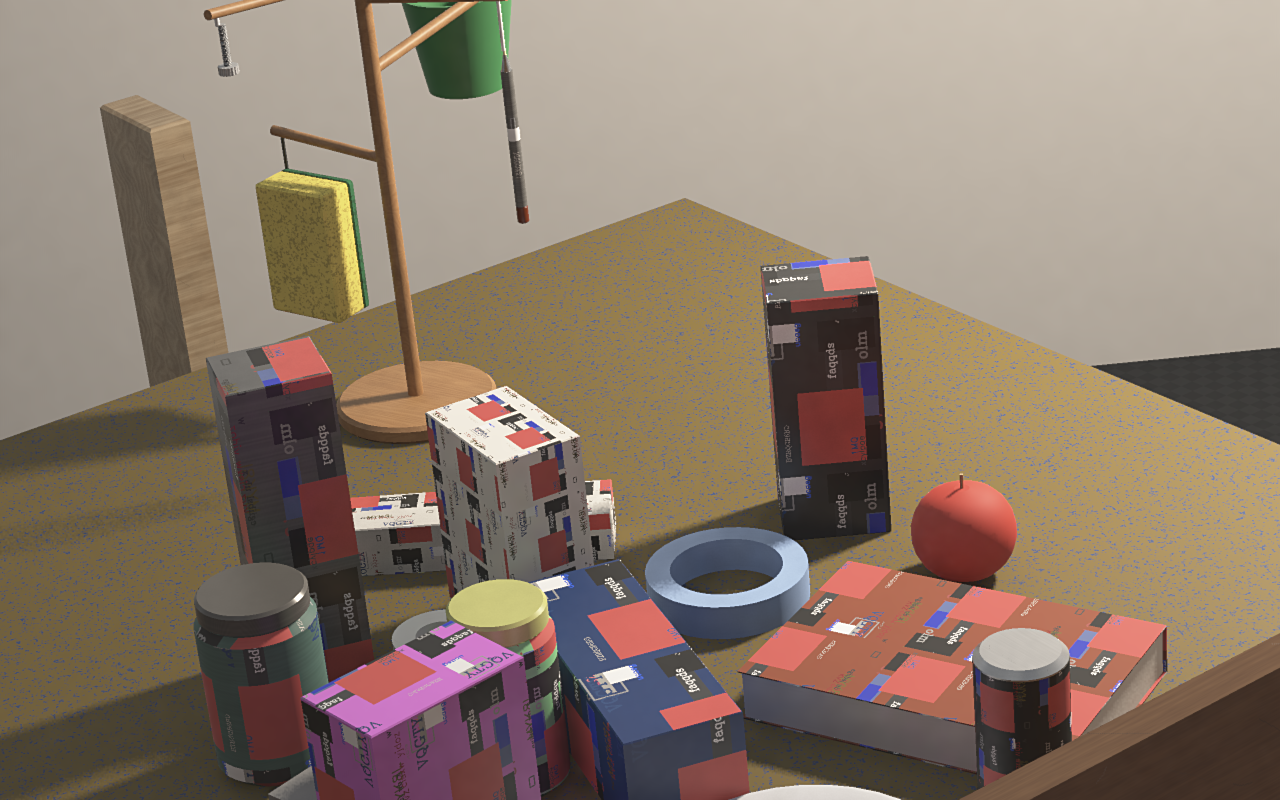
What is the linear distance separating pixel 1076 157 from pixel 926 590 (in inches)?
94.13

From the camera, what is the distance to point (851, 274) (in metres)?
1.917

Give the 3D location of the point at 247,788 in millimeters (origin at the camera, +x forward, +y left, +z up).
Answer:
(1741, 241, -239)

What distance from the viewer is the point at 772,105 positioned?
406.3cm

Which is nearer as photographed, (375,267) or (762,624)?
(762,624)

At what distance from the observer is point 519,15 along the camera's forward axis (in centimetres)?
399.0

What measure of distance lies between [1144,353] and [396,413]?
7.509 feet

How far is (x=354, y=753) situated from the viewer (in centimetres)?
148.9

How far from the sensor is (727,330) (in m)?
2.294

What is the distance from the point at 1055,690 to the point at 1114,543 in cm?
40.0

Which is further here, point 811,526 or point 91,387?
point 91,387

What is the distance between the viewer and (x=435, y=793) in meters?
1.512

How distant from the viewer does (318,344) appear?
234.1 cm

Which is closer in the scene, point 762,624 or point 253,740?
point 253,740

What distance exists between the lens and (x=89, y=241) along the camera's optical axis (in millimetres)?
4109

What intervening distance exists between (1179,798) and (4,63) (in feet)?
10.013

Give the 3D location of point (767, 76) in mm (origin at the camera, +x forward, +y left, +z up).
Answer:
(4044, -182, 462)
